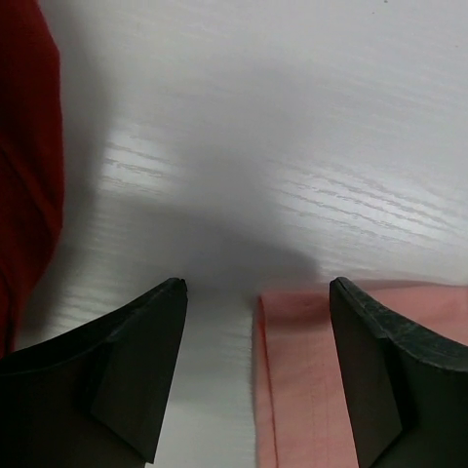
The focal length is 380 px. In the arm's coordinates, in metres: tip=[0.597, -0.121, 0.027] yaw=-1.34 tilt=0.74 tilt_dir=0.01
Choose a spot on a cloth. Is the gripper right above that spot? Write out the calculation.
Cloth: at (302, 419)
Spot straight below the gripper: (253, 278)
Gap right in the picture: about 0.021 m
Gap up in the picture: about -0.068 m
Picture right, in the arm's axes = (cos(yaw), sin(yaw)) = (cos(-1.34), sin(-1.34)) = (0.229, -0.973)
Picture up, in the arm's axes = (-sin(yaw), cos(yaw)) = (0.973, 0.229)
Move = gap right * picture right + gap up * picture up = 0.021 * (0.229, -0.973) + (-0.068) * (0.973, 0.229) = (-0.061, -0.036) m
Goal = tip + move = (0.597, -0.121) + (-0.061, -0.036) = (0.536, -0.157) m
Distance to move = sqrt((-0.061)^2 + (-0.036)^2) = 0.071 m
Lined up (within 0.02 m)? 0.071 >= 0.02, so no
